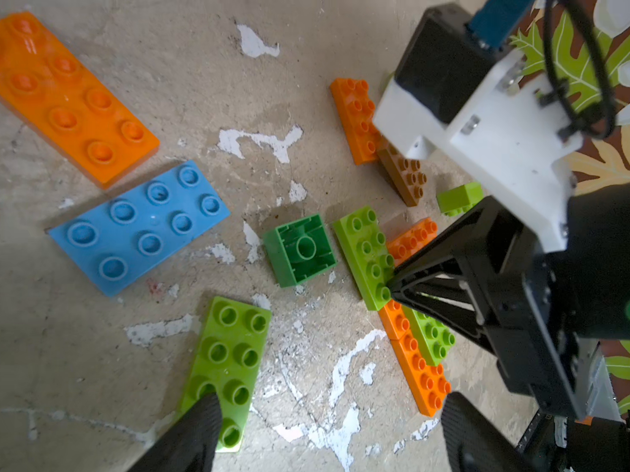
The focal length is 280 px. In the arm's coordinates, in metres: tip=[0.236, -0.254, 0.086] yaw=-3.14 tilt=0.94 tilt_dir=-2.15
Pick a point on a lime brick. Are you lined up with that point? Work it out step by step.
Lime brick: pixel (230, 349)
Spot straight below the gripper: (260, 384)
Offset right in the image ≈ -0.016 m
Offset up in the image ≈ 0.016 m
Image right, in the arm's axes = (cos(yaw), sin(yaw)) = (cos(-3.14), sin(-3.14)) = (-1.000, -0.002)
Image up, in the arm's axes = (-sin(yaw), cos(yaw)) = (0.002, -1.000)
Move = offset right · image right + offset up · image up = -0.016 · (-1.000, -0.002) + 0.016 · (0.002, -1.000) = (0.016, -0.016) m
Goal = tip + move = (0.236, -0.254) + (0.016, -0.016) = (0.252, -0.270) m
Distance to move = √(0.016² + (-0.016)²) = 0.023 m
Lined up (within 0.02 m)? 0.023 ≥ 0.02, so no
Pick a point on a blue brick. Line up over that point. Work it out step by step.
Blue brick: pixel (120, 238)
Spot straight below the gripper: (260, 384)
Offset right in the image ≈ -0.067 m
Offset up in the image ≈ 0.060 m
Image right, in the arm's axes = (cos(yaw), sin(yaw)) = (cos(-3.14), sin(-3.14)) = (-1.000, -0.002)
Image up, in the arm's axes = (-sin(yaw), cos(yaw)) = (0.002, -1.000)
Move = offset right · image right + offset up · image up = -0.067 · (-1.000, -0.002) + 0.060 · (0.002, -1.000) = (0.067, -0.060) m
Goal = tip + move = (0.236, -0.254) + (0.067, -0.060) = (0.303, -0.314) m
Distance to move = √(0.067² + (-0.060)²) = 0.090 m
Lined up already (within 0.02 m)? 0.090 ≥ 0.02, so no
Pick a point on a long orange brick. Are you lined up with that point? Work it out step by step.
Long orange brick: pixel (10, 53)
Spot straight below the gripper: (260, 384)
Offset right in the image ≈ -0.111 m
Offset up in the image ≈ 0.121 m
Image right, in the arm's axes = (cos(yaw), sin(yaw)) = (cos(-3.14), sin(-3.14)) = (-1.000, -0.002)
Image up, in the arm's axes = (-sin(yaw), cos(yaw)) = (0.002, -1.000)
Move = offset right · image right + offset up · image up = -0.111 · (-1.000, -0.002) + 0.121 · (0.002, -1.000) = (0.111, -0.121) m
Goal = tip + move = (0.236, -0.254) + (0.111, -0.121) = (0.347, -0.375) m
Distance to move = √(0.111² + (-0.121)²) = 0.164 m
Lined up (within 0.02 m)? 0.164 ≥ 0.02, so no
